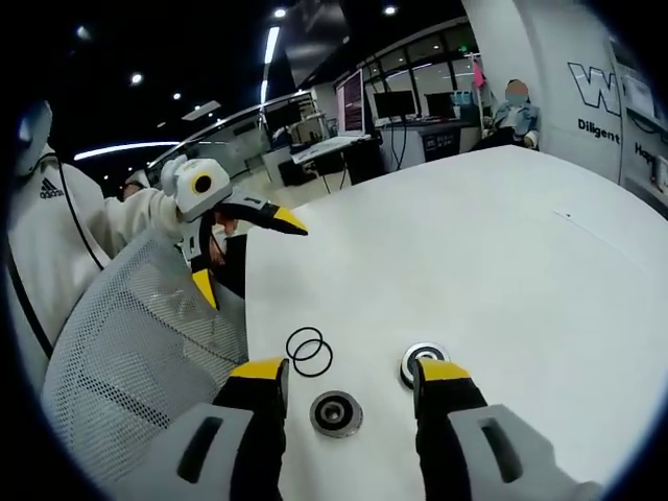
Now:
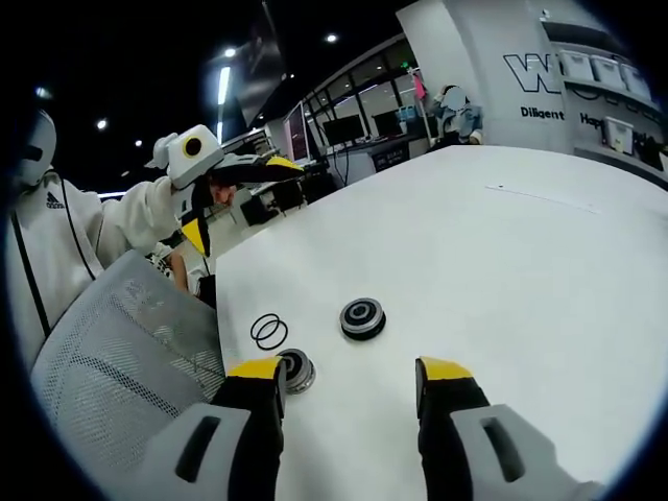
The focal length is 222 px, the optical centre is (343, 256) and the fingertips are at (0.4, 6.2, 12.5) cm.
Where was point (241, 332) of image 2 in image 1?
[271, 337]
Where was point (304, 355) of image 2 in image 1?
[355, 402]
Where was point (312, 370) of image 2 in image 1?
[361, 418]
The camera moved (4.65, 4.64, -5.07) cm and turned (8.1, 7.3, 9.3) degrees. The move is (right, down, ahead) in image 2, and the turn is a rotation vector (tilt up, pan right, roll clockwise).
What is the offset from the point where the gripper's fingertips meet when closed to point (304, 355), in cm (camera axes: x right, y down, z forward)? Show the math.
In image 1: (355, 402)
Lens distortion: too large to triangulate
Depth ~ 18.1 cm
Right of the camera ~ -3.5 cm
Down from the camera ~ 8.8 cm
From the fingertips = (right, down, depth) - fingertips = (-3.5, 8.8, 18.1) - (0.4, 6.2, 12.5) = (-3.9, 2.6, 5.6) cm
Between the fingers? no
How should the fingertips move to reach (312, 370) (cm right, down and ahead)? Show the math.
In image 1: (361, 418)
Lens distortion: too large to triangulate
Depth ~ 17.7 cm
Right of the camera ~ -2.8 cm
Down from the camera ~ 10.1 cm
From the fingertips = (right, down, depth) - fingertips = (-2.8, 10.1, 17.7) - (0.4, 6.2, 12.5) = (-3.2, 3.9, 5.2) cm
Between the fingers? no
